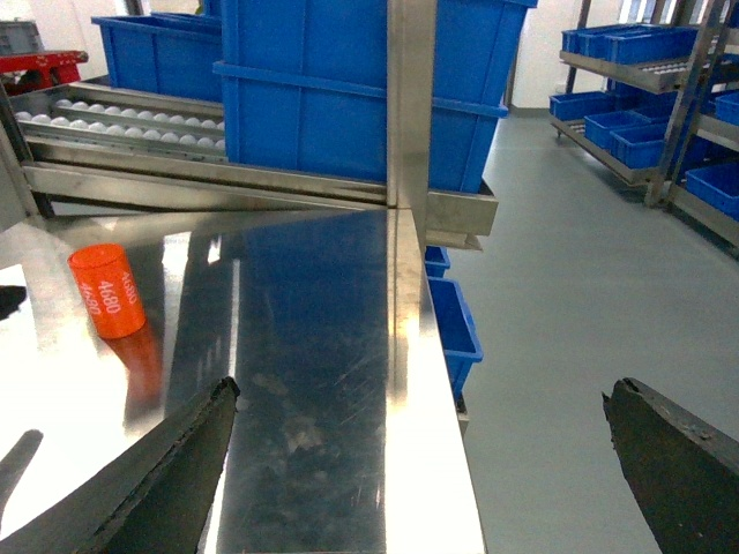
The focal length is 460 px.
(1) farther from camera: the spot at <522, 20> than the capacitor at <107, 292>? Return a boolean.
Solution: True
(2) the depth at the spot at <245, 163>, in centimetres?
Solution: 81.6 centimetres.
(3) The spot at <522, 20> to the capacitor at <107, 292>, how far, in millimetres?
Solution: Close to 667 millimetres.
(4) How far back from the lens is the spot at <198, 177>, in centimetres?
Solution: Depth: 77.4 centimetres.
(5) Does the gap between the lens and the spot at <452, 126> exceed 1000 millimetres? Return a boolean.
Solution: False
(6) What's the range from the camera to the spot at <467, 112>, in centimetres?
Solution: Roughly 75.9 centimetres.
